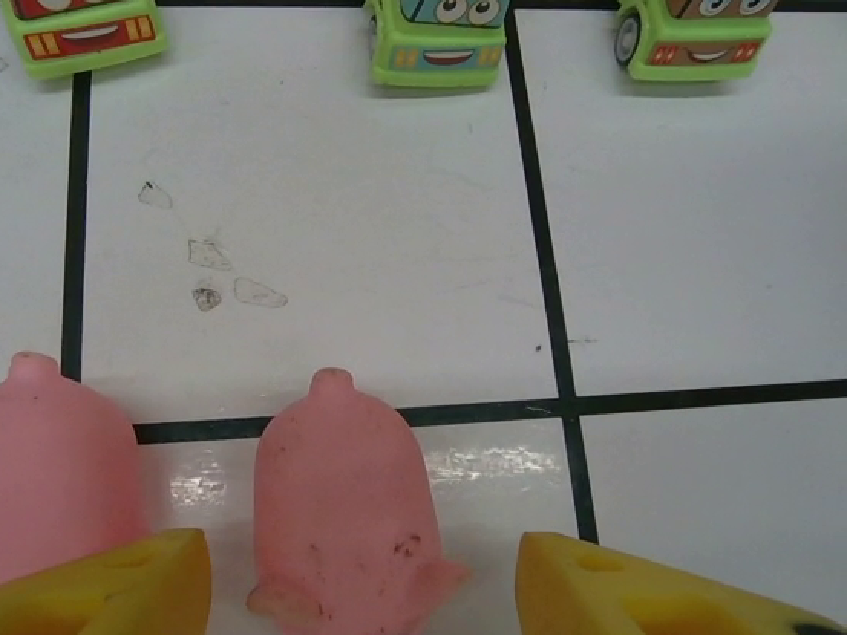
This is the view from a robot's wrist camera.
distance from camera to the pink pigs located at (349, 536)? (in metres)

0.092 metres

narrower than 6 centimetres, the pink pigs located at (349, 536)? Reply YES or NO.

YES

